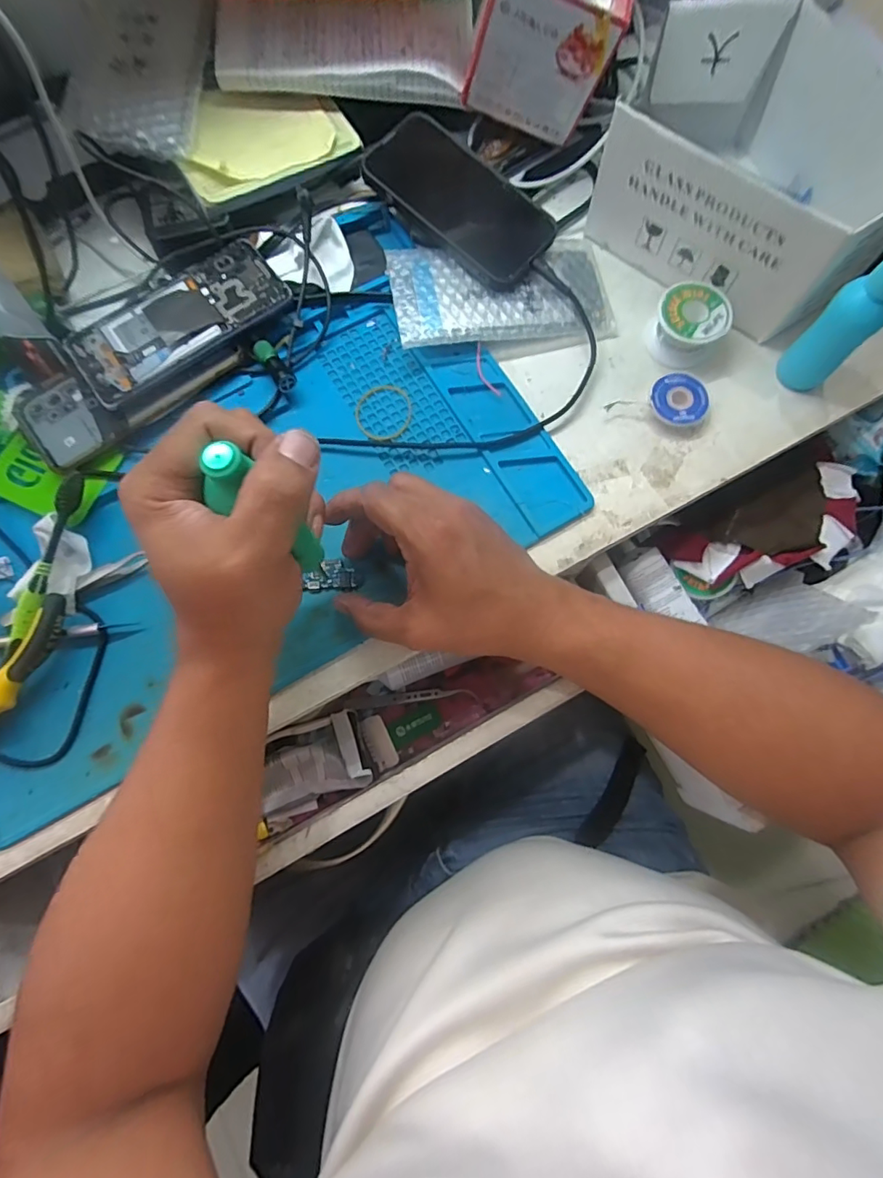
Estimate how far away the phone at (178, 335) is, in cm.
37.4
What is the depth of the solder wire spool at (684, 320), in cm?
38.3
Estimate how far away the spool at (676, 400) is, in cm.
38.1
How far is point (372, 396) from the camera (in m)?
0.381
